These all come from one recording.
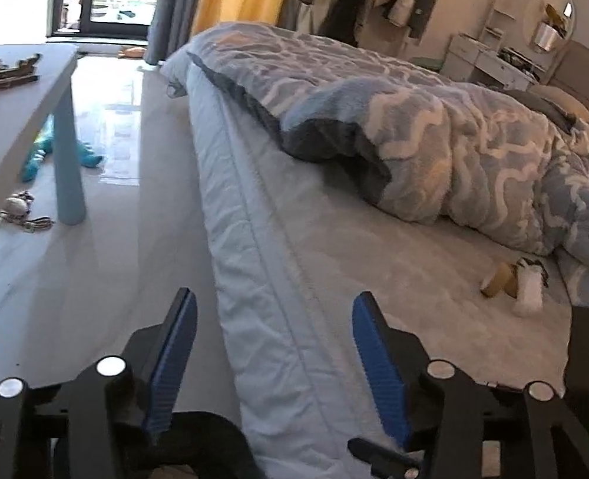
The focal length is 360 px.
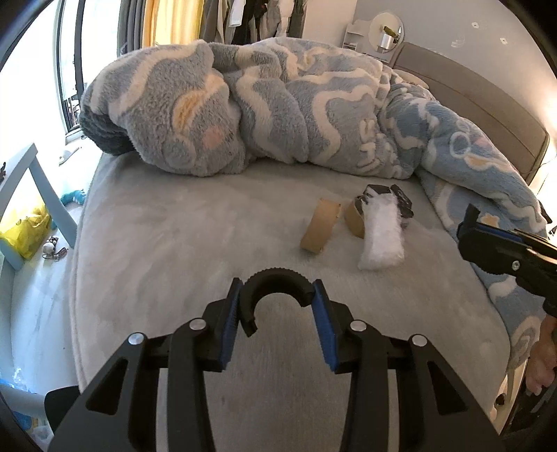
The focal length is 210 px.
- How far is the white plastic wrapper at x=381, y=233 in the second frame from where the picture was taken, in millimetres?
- The white plastic wrapper at x=381, y=233 in the second frame sits about 162 millimeters away.
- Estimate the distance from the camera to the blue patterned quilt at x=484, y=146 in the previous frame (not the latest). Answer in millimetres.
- It's roughly 483 millimeters from the lens.
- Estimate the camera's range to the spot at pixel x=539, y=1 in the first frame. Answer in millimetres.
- Depth: 1693 millimeters.
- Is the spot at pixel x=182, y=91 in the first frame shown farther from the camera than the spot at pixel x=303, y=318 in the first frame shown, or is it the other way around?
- My answer is the spot at pixel x=182, y=91 in the first frame shown.
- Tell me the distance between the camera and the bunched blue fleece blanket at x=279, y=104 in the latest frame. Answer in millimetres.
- It's about 203 millimeters away.
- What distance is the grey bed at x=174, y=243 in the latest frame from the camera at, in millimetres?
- Maybe 157 millimeters.
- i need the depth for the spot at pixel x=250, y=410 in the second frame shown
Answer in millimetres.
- 86 millimeters from the camera.
